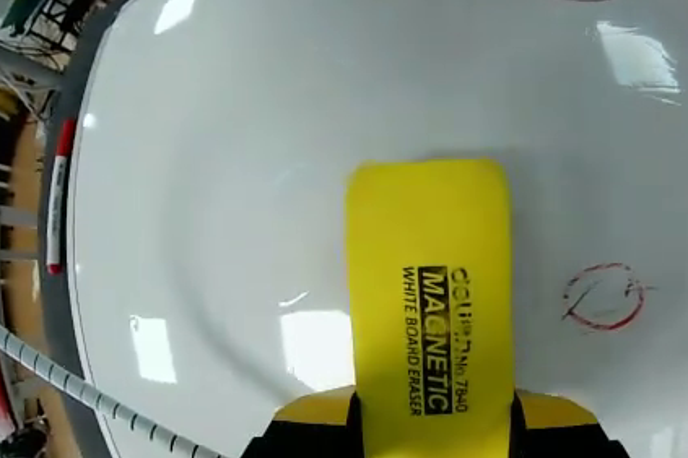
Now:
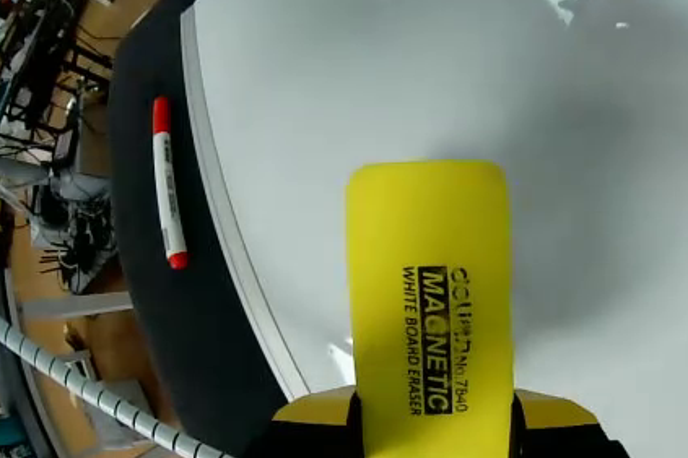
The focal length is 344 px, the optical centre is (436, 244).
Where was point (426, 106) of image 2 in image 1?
[159, 224]
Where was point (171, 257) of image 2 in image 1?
[48, 265]
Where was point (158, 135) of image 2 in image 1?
[58, 158]
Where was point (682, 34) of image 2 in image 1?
[543, 169]
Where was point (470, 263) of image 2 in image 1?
moved
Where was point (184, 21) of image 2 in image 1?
[103, 42]
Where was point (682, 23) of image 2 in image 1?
[561, 145]
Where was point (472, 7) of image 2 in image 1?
[231, 103]
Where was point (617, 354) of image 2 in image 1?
out of view
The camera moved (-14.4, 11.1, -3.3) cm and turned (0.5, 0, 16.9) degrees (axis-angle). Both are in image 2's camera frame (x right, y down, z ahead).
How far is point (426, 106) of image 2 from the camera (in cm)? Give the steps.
Same point in image 1: (159, 224)
Lens distortion: too large to triangulate
Depth by eye ≈ 17.6 cm
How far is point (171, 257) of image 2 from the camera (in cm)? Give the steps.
Same point in image 1: (48, 265)
Lens distortion: too large to triangulate
Depth by eye ≈ 18.2 cm
